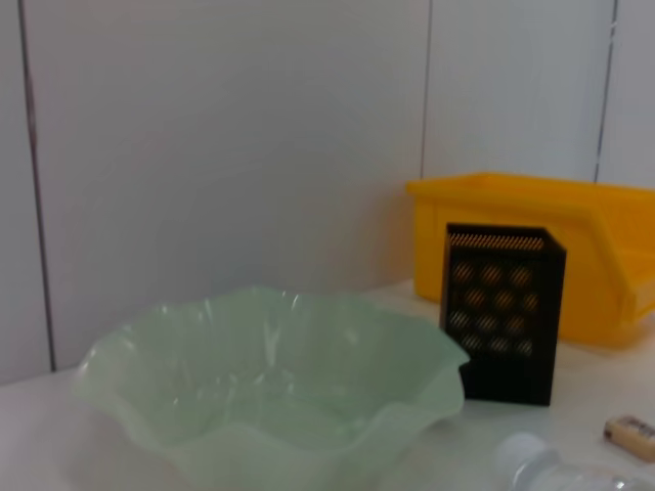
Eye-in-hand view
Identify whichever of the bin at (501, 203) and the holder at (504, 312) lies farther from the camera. bin
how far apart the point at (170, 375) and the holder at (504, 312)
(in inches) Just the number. 8.8
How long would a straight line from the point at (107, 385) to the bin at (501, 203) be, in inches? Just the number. 13.9
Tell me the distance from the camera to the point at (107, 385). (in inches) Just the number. 13.8
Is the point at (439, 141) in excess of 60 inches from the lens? No.
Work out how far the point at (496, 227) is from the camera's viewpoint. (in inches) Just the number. 18.2
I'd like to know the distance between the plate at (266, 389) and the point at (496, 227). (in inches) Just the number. 8.0
